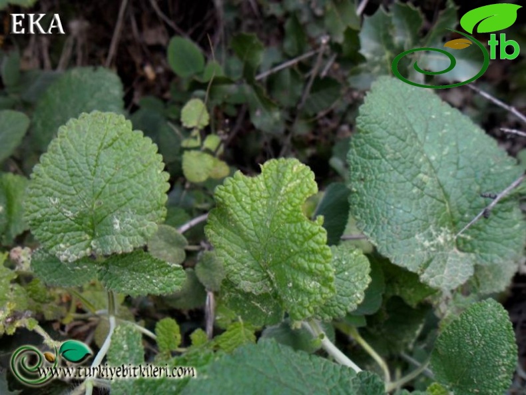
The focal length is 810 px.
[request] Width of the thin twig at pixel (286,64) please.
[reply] It's about 0.3 centimetres across.
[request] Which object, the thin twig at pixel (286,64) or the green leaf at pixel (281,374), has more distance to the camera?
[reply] The thin twig.
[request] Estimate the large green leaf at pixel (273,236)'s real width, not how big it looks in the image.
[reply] 4.5 centimetres
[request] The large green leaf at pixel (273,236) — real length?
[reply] I make the large green leaf at pixel (273,236) about 6.7 centimetres.
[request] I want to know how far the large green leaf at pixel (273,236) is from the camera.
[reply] I'd estimate 34.3 centimetres.
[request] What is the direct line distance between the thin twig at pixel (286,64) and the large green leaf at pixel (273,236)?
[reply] Around 18.1 centimetres, point to point.
